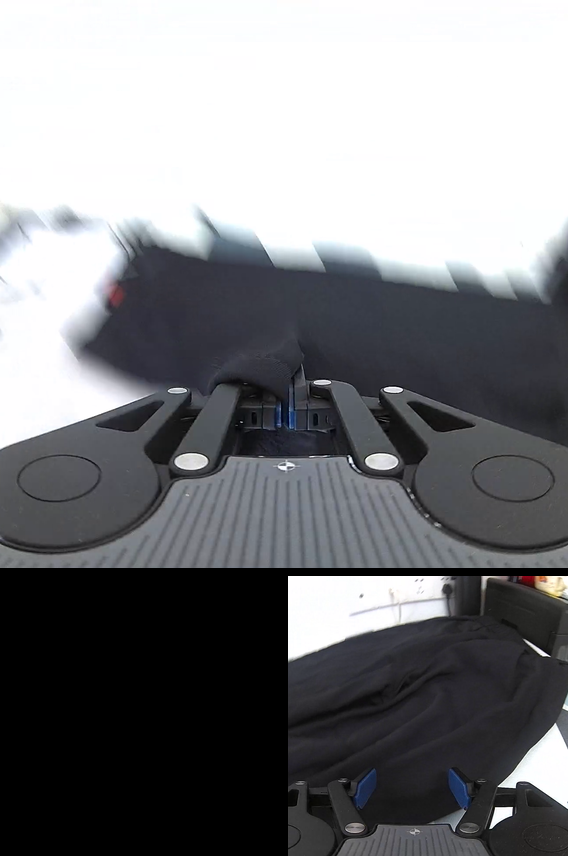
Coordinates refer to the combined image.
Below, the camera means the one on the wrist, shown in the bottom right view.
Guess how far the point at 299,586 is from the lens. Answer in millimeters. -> 334 millimeters
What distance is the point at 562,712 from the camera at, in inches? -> 10.0 inches
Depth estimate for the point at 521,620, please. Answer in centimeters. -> 44.8 centimeters
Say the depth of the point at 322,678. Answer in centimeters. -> 32.3 centimeters
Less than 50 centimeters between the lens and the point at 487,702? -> yes
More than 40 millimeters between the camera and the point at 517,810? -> yes
